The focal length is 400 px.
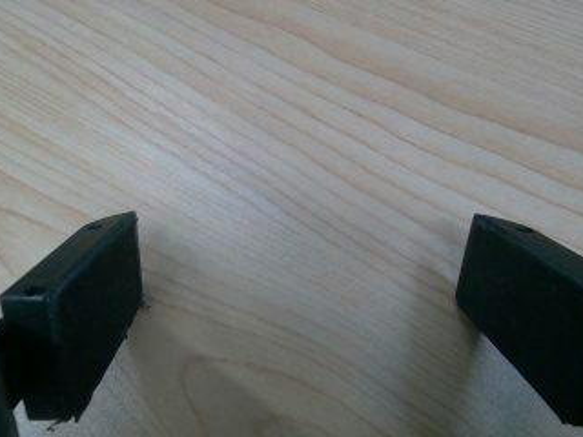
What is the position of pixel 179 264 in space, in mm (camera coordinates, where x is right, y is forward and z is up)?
(-30, 104, -12)

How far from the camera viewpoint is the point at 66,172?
11.5 centimetres

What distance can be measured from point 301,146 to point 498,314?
0.232ft

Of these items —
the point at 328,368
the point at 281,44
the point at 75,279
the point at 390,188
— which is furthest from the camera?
the point at 281,44

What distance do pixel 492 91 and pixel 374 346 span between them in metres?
0.10

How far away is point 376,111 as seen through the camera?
132mm

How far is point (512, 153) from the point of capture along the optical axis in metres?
0.13

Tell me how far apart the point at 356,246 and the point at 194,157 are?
5.5cm

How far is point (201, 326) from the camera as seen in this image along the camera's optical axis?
97 mm

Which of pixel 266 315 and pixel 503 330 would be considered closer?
pixel 503 330

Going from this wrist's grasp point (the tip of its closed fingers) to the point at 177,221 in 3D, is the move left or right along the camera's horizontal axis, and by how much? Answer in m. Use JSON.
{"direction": "left", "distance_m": 0.032}

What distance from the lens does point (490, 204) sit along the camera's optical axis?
0.388ft

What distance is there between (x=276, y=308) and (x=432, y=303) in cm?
4.0

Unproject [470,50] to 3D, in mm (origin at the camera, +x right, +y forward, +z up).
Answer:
(65, 149, 61)

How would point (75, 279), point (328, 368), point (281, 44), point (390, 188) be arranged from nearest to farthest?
point (75, 279)
point (328, 368)
point (390, 188)
point (281, 44)

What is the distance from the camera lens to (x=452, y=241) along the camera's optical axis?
0.11 m

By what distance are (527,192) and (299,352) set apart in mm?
82

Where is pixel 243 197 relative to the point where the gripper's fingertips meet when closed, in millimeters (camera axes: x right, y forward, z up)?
(-14, 2, 13)

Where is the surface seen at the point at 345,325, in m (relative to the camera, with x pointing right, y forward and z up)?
(0.013, 0.099, -0.026)

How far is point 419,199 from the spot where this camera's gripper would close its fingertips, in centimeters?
3.9

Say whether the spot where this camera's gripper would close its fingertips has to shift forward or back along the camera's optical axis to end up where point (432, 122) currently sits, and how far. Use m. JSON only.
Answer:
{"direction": "forward", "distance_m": 0.018}

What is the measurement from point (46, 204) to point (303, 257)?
7.6 centimetres

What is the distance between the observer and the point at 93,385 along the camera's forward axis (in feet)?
0.22

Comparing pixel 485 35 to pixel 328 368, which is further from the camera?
pixel 485 35

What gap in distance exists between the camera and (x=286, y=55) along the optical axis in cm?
14.2

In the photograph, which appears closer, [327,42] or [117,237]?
[117,237]

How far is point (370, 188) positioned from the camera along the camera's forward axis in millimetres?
118
